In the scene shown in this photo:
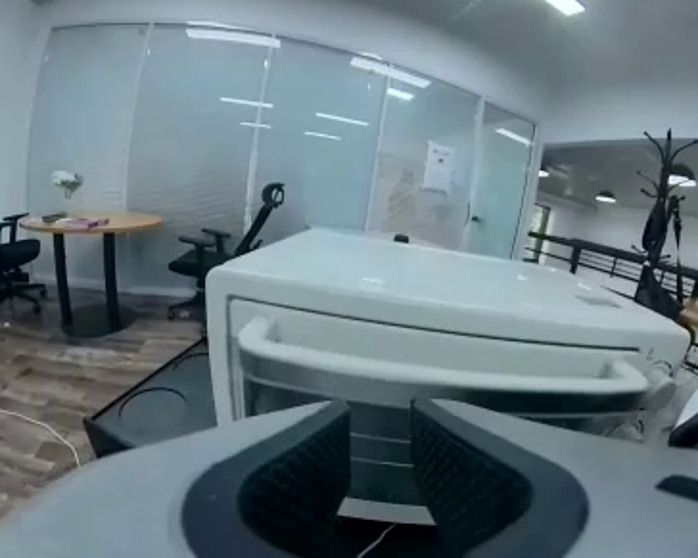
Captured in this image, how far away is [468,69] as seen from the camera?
2.561 meters

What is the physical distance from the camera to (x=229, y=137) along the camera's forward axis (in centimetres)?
225.6

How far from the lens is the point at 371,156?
2.618 meters

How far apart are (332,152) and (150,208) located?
171.0cm

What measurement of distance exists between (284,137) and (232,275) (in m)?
2.558

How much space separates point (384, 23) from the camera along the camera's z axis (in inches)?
87.91

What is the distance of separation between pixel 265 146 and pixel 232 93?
1.831 ft

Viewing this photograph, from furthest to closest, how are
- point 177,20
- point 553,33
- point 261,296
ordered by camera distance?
point 553,33
point 177,20
point 261,296

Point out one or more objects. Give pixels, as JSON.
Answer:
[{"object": "handle bar", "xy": [436, 374]}]

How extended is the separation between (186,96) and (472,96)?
287.5 cm

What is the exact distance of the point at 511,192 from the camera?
3.210 metres

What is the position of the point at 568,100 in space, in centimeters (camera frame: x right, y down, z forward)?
(270.6, -221.7, 261.4)

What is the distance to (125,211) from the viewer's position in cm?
217.8

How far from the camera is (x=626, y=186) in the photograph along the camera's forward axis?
10.403 ft

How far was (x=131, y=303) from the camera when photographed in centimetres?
224.7

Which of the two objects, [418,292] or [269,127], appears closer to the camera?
[418,292]

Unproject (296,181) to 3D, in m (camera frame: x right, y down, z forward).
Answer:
(-0.488, -0.884, 2.524)

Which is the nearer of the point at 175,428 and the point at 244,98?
the point at 175,428
